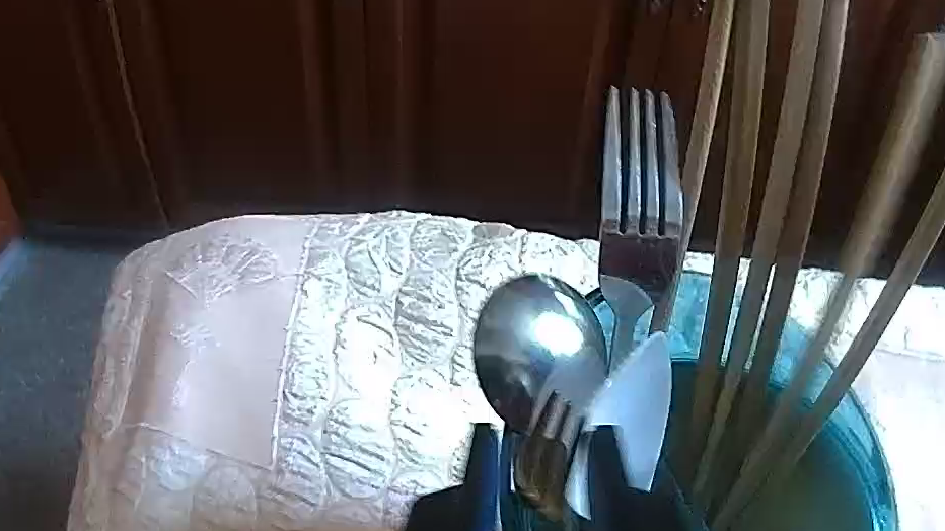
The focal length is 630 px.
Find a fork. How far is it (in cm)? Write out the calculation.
Pixel: (639, 227)
Endpoints: (638, 323), (644, 90)
Span in the image = √((644 - 638)² + (323 - 90)²) = 233 px
Physical span ≈ 6.5 cm
Distance from the camera = focal length · physical span / span in the image = 630 · 6.5 / 233 = 17.6 cm
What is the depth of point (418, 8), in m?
0.735
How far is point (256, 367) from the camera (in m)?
0.261
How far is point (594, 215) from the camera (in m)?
0.984
